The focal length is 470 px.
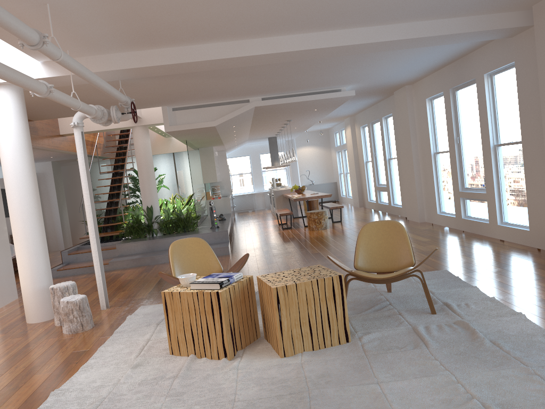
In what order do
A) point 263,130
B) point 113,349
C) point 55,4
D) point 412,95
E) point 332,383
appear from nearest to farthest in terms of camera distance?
1. point 332,383
2. point 55,4
3. point 113,349
4. point 412,95
5. point 263,130

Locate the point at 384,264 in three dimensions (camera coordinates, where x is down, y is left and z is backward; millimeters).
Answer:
(559, -1046, -4405)

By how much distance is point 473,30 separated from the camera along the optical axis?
5.31m

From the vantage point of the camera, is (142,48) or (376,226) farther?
(142,48)

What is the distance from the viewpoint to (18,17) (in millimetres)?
3769

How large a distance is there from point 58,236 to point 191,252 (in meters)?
8.78

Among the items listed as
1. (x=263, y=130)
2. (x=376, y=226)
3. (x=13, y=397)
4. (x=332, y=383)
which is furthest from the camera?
(x=263, y=130)

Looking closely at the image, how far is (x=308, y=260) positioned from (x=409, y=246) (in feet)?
8.77

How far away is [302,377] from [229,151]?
14074mm

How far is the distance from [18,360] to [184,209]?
6237mm

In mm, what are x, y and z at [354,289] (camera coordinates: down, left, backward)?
(891, -852, -4922)

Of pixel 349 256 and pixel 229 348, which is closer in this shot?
pixel 229 348

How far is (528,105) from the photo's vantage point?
5.68 metres

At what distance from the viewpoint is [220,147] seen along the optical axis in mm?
13685

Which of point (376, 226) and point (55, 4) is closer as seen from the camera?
point (55, 4)

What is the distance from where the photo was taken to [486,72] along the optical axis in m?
6.53

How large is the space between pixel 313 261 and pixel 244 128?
5191mm

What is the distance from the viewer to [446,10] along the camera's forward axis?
4.97 m

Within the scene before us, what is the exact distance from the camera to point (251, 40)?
16.9 ft

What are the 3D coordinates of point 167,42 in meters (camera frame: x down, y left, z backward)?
(-1.68, 1.09, -4.90)

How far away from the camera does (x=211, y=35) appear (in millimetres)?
4833

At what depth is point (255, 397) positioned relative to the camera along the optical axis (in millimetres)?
2803

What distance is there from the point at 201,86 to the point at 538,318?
205 inches
